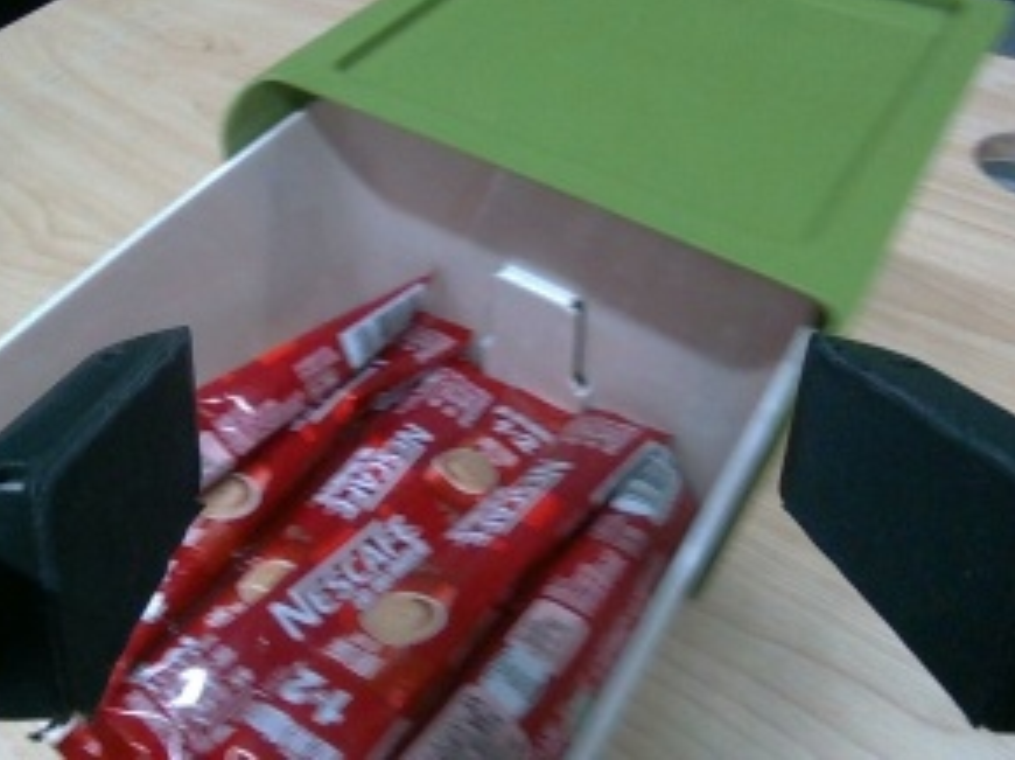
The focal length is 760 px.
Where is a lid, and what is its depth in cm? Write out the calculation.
Position in the image: (652, 78)
Edges: (371, 5), (926, 164)
Size in the image = sqrt((926 - 371)**2 + (164 - 5)**2) = 577 px
Real size ~ 13.7 cm
Depth = focal length * real size / size in the image = 760 * 13.7 / 577 = 18.0 cm
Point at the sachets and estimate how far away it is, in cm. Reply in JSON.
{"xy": [376, 565], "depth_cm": 16.5}
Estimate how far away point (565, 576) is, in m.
0.16
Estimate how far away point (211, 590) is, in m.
0.16
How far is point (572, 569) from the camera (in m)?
0.17
